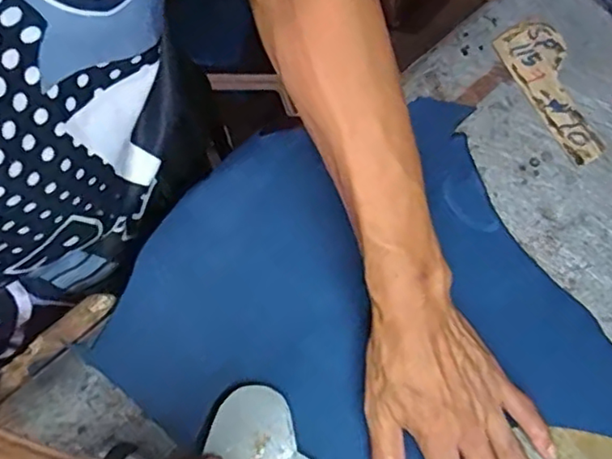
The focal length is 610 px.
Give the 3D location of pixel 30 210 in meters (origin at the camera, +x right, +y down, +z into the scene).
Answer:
(-0.148, -0.012, 0.342)

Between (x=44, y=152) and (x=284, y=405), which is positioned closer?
(x=44, y=152)

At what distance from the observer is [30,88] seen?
0.997 ft

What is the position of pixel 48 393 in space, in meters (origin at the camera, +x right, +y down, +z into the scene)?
(-0.171, 0.107, 0.436)

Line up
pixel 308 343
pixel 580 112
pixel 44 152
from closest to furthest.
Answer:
pixel 44 152 < pixel 308 343 < pixel 580 112

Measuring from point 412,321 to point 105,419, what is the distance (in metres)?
0.214

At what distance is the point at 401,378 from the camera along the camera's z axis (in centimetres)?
39.5

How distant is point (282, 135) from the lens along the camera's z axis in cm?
44.1

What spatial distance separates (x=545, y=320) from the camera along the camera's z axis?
43.8cm

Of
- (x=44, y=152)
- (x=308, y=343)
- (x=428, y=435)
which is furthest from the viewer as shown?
(x=308, y=343)

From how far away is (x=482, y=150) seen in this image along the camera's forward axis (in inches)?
18.75

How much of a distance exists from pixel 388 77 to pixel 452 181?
0.466 feet

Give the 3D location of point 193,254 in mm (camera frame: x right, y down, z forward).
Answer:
(-80, 16, 457)

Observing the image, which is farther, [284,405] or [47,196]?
[284,405]

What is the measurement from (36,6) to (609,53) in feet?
1.459

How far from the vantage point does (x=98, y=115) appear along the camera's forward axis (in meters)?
0.353

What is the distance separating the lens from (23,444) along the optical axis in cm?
33.0

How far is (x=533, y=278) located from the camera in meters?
0.448

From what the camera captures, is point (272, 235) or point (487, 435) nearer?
point (487, 435)

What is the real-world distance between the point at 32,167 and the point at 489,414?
313mm

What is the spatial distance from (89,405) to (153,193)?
18.0 cm

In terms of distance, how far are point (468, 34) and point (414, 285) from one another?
0.803 ft

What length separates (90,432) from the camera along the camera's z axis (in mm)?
430
